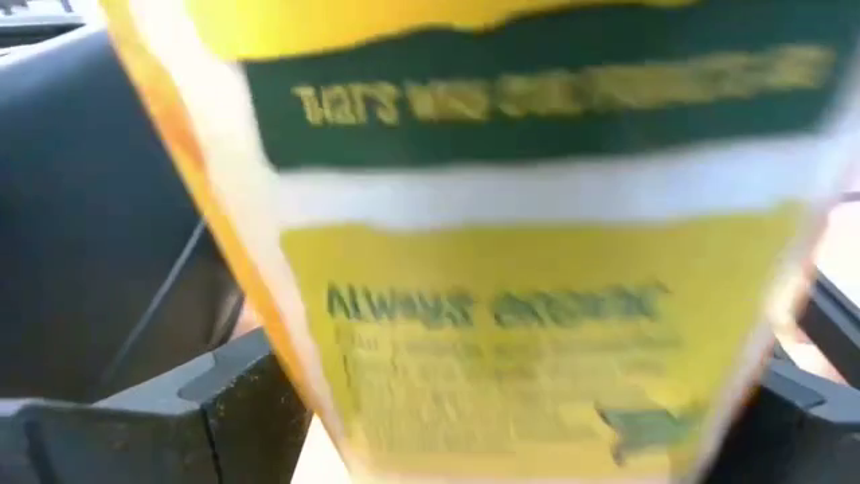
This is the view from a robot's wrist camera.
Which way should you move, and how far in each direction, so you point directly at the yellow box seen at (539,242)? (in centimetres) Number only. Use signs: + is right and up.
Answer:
0.1, 3.9
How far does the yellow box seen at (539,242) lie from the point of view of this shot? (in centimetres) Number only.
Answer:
4.7
